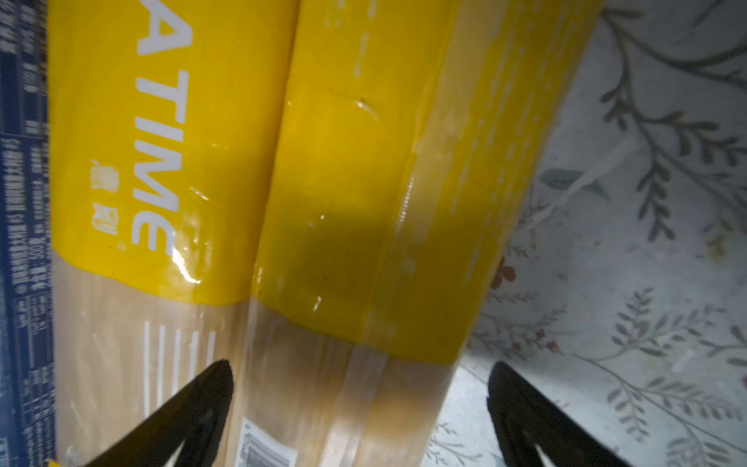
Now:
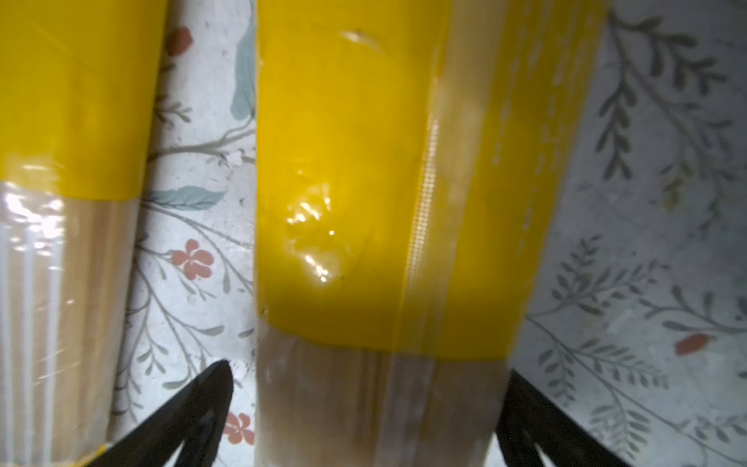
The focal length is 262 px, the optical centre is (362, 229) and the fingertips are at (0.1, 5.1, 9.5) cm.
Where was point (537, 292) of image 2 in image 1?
[596, 339]
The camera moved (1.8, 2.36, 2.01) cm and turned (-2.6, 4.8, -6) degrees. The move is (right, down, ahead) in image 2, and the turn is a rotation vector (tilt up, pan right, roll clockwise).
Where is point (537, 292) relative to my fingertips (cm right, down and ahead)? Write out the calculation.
In image 1: (596, 339)
Lens distortion: small
With the camera's turn undone = (596, 339) rotated by (2.6, -4.8, 6) degrees = (545, 339)
Disparity in y = 339 − 292 = 47 px
Pixels from centre = 339 − 229 = 110 px
Depth = (focal length × move down − pixels from centre × move ahead) ÷ disparity = (262 × 2.36 − 110 × 2.01) ÷ 47 = (618.32 − 221.1) ÷ 47 = 397.22 ÷ 47 = 8.5 cm
Right of the camera = (x − centre x) × depth ÷ focal length = (537 − 362) × 8.5 ÷ 262 = 5.7 cm
Down from the camera = (y − centre y) × depth ÷ focal length = (292 − 229) × 8.5 ÷ 262 = 2.0 cm
From the fingertips = (right, down, depth) − fingertips = (5.7, 2.0, 8.5) − (0.1, 5.1, 9.5) = (5.6, -3.1, -1.0) cm
Between the fingers? no
